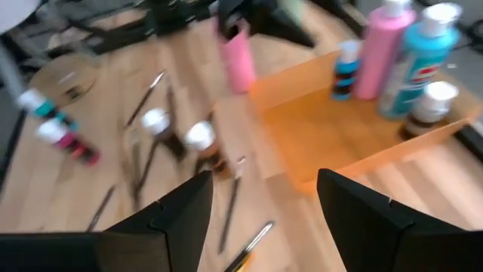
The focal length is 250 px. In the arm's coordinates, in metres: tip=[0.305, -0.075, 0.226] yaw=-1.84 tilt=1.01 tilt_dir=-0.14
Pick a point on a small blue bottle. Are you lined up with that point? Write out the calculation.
Small blue bottle: pixel (432, 36)
Spot straight below the gripper: (293, 264)
Gap right in the image ~ 0.179 m
Gap up in the image ~ 0.195 m
Image right, in the arm's axes = (cos(yaw), sin(yaw)) = (cos(-1.84), sin(-1.84)) = (-0.266, -0.964)
Image up, in the arm's axes = (-sin(yaw), cos(yaw)) = (0.964, -0.266)
Move = gap right * image right + gap up * image up = 0.179 * (-0.266, -0.964) + 0.195 * (0.964, -0.266) = (0.140, -0.224) m
New position = tip + move = (0.305, -0.075) + (0.140, -0.224) = (0.445, -0.299) m
Length of the move = sqrt(0.140**2 + (-0.224)**2) = 0.264 m
Lined up (within 0.02 m)? 0.264 >= 0.02, so no
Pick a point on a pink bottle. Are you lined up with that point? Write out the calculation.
Pink bottle: pixel (235, 53)
Spot straight below the gripper: (293, 264)
Gap right in the image ~ -0.054 m
Gap up in the image ~ 0.288 m
Image right, in the arm's axes = (cos(yaw), sin(yaw)) = (cos(-1.84), sin(-1.84)) = (-0.266, -0.964)
Image up, in the arm's axes = (-sin(yaw), cos(yaw)) = (0.964, -0.266)
Move = gap right * image right + gap up * image up = -0.054 * (-0.266, -0.964) + 0.288 * (0.964, -0.266) = (0.292, -0.025) m
New position = tip + move = (0.305, -0.075) + (0.292, -0.025) = (0.597, -0.100) m
Length of the move = sqrt(0.292**2 + (-0.025)**2) = 0.293 m
Lined up (within 0.02 m)? 0.293 >= 0.02, so no
